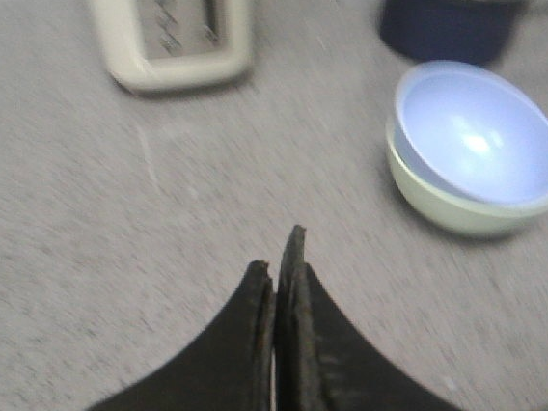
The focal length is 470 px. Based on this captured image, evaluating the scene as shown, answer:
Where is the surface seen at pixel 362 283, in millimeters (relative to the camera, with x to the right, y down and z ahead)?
(65, 57, 348)

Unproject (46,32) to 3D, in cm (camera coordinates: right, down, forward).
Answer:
(-26.8, -20.5, 56.7)

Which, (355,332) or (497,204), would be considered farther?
(497,204)

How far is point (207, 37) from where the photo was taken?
443 millimetres

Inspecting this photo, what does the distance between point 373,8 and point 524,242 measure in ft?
1.342

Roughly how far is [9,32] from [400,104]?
46.9cm

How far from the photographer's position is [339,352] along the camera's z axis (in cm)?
7.4

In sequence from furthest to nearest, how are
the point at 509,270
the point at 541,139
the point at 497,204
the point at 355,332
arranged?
1. the point at 541,139
2. the point at 509,270
3. the point at 497,204
4. the point at 355,332

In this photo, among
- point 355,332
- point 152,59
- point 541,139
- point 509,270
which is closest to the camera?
point 355,332

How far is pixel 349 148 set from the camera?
17.75 inches

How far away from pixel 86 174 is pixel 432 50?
0.393m

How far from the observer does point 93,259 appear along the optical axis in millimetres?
353

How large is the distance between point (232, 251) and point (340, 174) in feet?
0.417

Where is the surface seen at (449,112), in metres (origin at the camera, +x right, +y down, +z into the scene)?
(0.154, -0.082, 0.416)

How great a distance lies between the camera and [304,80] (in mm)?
524

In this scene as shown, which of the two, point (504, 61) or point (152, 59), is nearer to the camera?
point (152, 59)

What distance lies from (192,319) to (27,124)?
266mm

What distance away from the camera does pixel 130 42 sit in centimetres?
43.4

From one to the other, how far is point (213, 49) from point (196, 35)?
23 mm

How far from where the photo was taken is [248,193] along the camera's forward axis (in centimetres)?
40.4

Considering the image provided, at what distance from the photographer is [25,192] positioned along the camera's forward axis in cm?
39.5

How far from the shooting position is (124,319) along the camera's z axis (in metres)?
0.322

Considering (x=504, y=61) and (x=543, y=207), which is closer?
(x=543, y=207)
